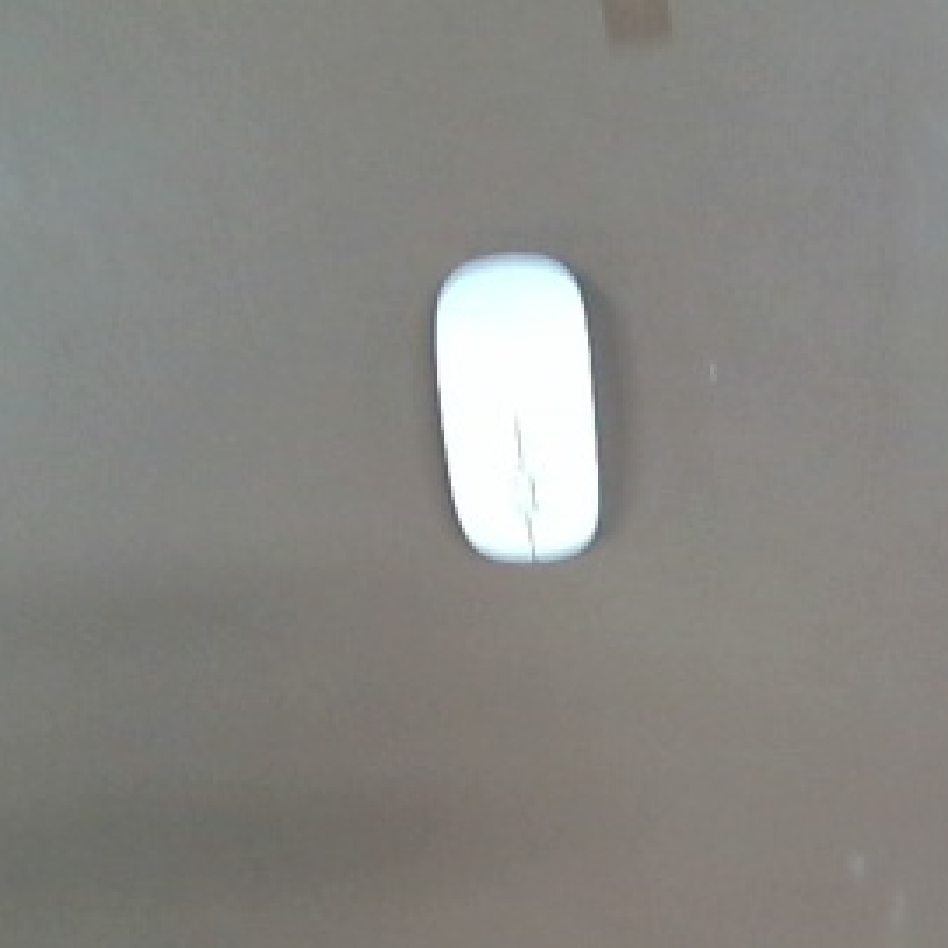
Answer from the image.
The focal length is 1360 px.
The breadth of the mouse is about 61mm.
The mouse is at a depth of 518mm.
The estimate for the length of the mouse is 117mm.
